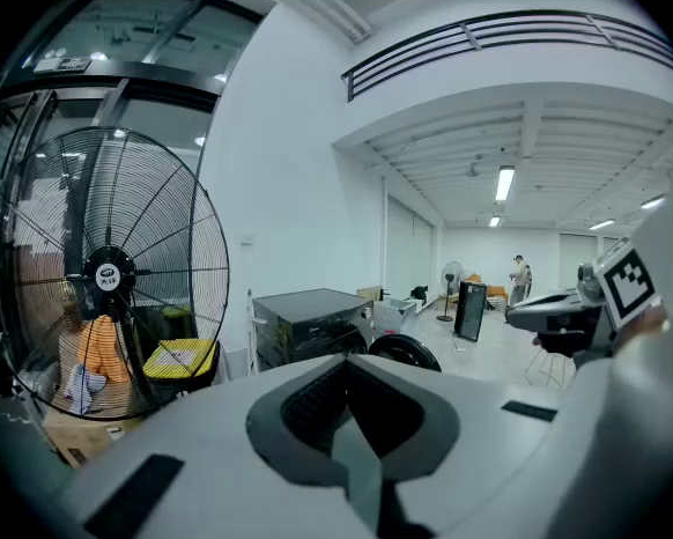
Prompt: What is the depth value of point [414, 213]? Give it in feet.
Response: about 13.9ft

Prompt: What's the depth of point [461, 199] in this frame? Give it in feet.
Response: about 11.7ft

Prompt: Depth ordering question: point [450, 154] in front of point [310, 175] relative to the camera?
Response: no

